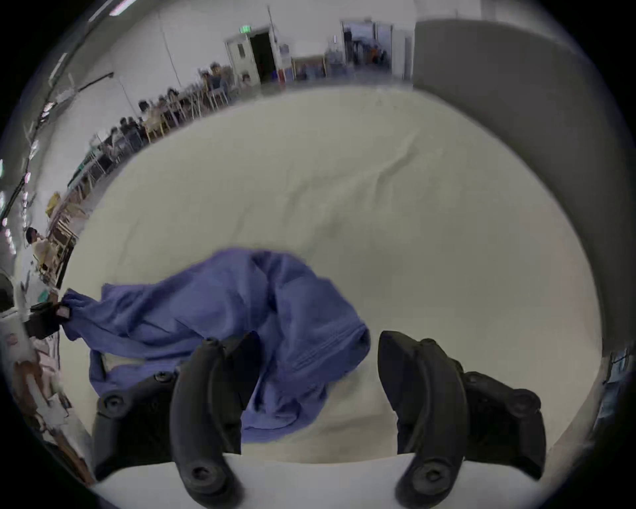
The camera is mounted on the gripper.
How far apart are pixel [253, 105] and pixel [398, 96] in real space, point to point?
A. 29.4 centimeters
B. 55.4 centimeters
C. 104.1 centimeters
B

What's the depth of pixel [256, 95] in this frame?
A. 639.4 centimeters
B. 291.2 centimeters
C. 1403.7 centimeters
B

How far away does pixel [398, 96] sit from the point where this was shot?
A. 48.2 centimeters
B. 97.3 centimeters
A

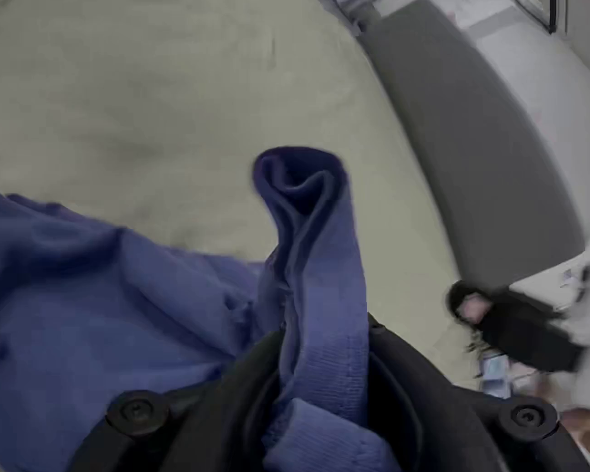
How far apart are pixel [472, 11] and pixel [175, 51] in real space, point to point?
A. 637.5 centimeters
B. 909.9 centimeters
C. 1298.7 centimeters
B

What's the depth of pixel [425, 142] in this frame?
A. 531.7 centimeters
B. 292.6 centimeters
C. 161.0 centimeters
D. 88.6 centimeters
D

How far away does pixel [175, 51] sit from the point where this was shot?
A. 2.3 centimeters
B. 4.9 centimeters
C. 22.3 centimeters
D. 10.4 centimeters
C

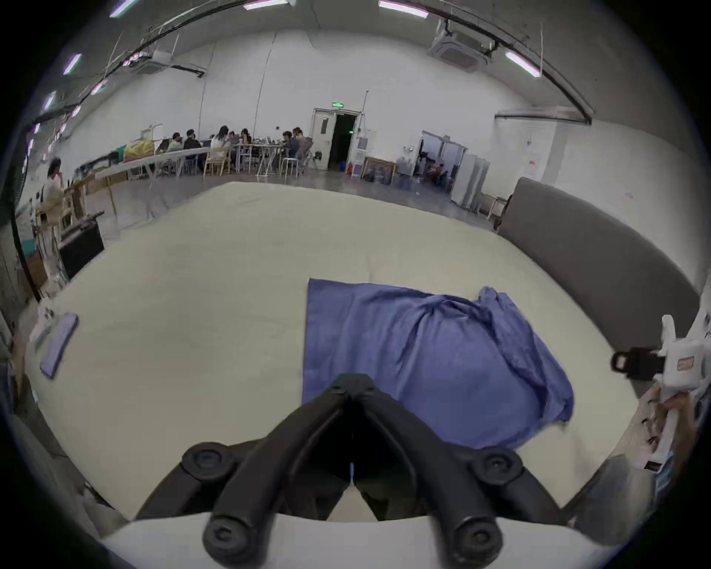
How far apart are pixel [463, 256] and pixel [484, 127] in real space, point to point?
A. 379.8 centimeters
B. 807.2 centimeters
B

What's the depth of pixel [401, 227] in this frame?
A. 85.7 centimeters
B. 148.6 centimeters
A

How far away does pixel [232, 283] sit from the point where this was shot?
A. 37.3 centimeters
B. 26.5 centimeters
A

